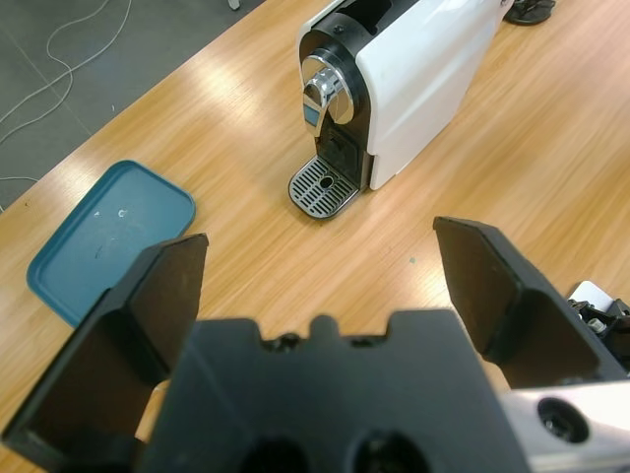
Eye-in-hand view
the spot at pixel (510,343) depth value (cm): 8.0
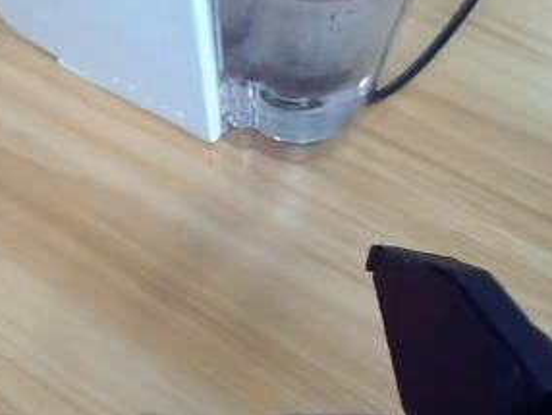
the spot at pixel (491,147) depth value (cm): 37.0
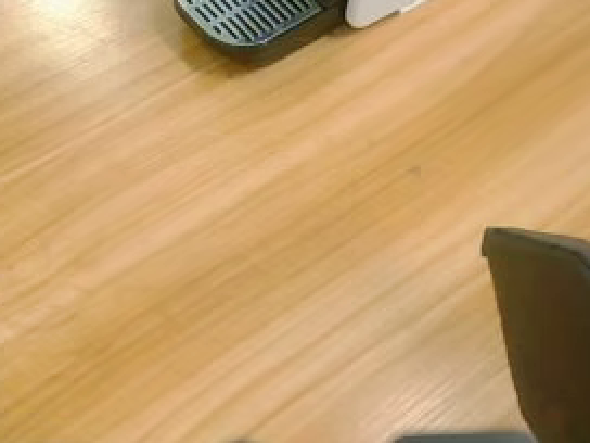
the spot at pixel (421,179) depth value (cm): 41.6
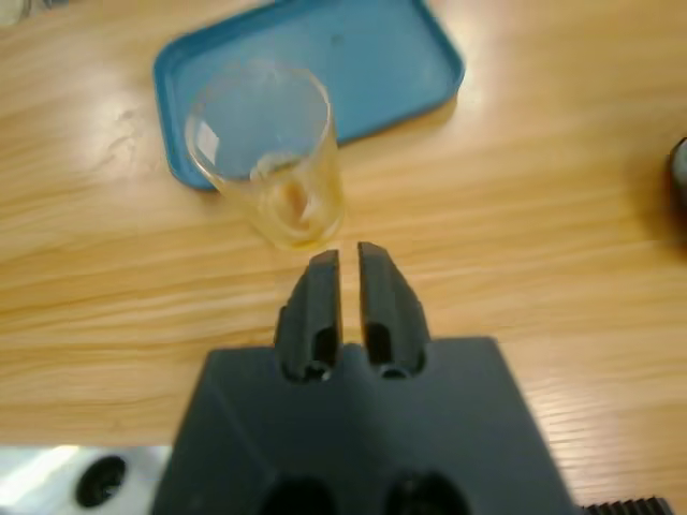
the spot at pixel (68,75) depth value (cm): 30.8
